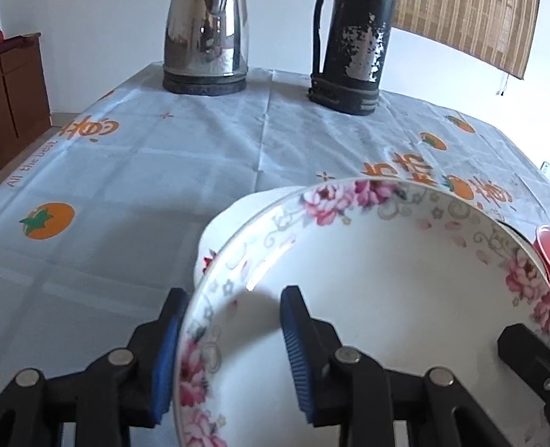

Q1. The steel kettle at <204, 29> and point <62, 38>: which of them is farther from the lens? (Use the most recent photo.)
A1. point <62, 38>

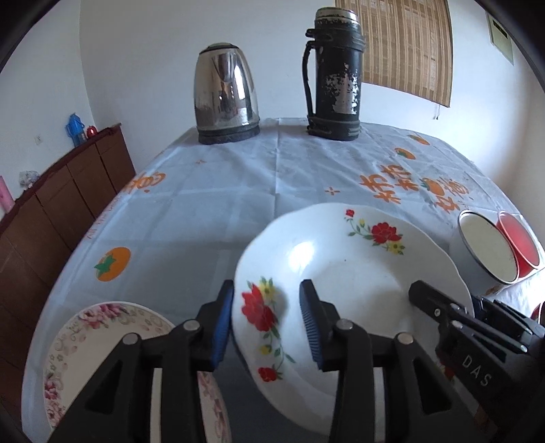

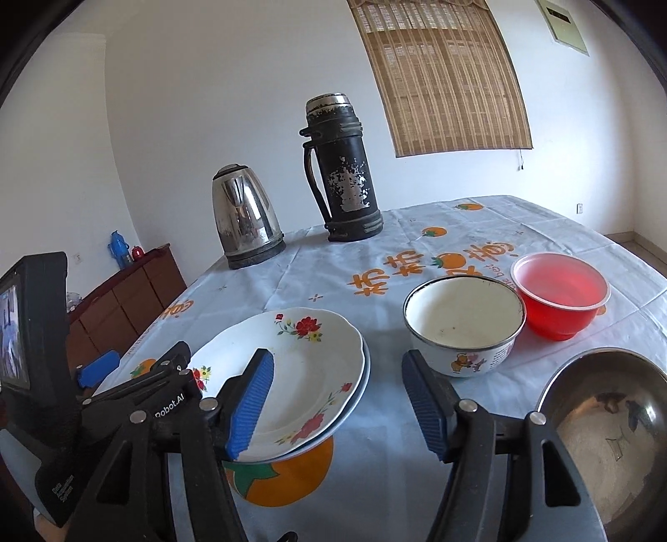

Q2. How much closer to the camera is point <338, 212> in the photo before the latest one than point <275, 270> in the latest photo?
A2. 0.337 m

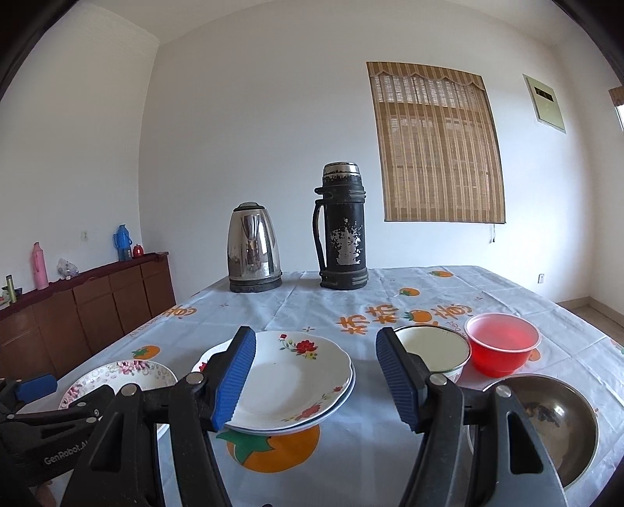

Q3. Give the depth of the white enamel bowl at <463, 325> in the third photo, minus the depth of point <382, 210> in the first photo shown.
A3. 0.076 m

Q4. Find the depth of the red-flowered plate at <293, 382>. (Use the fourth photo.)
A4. 0.262 m

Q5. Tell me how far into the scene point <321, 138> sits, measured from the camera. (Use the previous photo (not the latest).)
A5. 0.466 m

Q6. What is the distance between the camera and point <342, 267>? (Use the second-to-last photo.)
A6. 0.441 m

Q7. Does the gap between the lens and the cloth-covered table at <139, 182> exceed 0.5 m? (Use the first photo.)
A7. nope

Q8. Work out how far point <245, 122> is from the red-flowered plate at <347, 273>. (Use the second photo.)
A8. 0.417 m

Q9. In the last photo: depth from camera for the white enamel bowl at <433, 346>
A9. 0.275 m

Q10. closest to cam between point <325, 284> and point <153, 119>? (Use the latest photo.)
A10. point <325, 284>

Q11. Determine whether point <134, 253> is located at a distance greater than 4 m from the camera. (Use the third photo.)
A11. nope

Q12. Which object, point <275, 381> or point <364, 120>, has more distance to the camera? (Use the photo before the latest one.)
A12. point <364, 120>

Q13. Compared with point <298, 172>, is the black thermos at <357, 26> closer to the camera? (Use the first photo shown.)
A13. nope

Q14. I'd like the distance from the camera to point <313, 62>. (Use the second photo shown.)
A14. 1.189 m

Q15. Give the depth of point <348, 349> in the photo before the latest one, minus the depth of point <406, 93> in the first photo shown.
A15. -1.515 m

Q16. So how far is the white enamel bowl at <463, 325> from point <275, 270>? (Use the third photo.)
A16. 0.381 m

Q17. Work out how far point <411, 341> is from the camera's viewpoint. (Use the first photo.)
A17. 0.138 m

